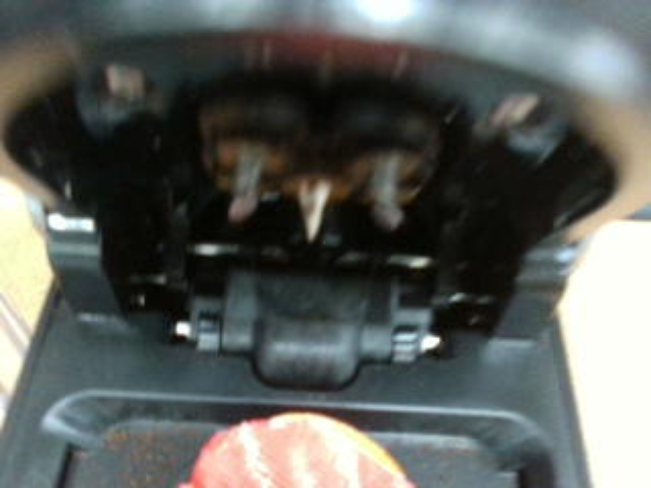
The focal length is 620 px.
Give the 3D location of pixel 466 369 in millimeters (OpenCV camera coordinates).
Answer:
(29, 28, 138)

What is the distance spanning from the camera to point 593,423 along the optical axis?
422 mm

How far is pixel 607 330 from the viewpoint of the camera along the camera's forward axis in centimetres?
46.8

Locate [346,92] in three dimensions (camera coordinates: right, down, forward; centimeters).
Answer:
(0.1, -1.9, 7.8)

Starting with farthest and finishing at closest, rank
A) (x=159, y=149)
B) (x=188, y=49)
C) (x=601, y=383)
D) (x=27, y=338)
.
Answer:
(x=601, y=383) → (x=27, y=338) → (x=159, y=149) → (x=188, y=49)

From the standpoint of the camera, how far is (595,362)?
451 mm

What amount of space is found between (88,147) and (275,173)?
38 millimetres

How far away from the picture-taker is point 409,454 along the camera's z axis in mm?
136

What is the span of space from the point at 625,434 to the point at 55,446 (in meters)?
0.40

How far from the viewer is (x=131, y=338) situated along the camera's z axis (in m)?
0.14

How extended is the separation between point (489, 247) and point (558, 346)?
0.03m

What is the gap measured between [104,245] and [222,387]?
1.50 inches

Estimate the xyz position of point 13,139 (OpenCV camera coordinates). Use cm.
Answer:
(-4.3, -1.4, 8.3)

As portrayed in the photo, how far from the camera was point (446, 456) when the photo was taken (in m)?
0.14

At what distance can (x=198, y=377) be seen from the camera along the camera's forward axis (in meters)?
0.13

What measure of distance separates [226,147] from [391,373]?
0.241ft

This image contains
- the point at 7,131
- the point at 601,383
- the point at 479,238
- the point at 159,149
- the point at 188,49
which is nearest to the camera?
the point at 188,49

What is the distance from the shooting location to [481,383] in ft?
0.45

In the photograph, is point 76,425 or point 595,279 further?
point 595,279

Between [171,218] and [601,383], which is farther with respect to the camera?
[601,383]

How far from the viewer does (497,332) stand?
141 mm

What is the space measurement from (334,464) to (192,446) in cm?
3.8
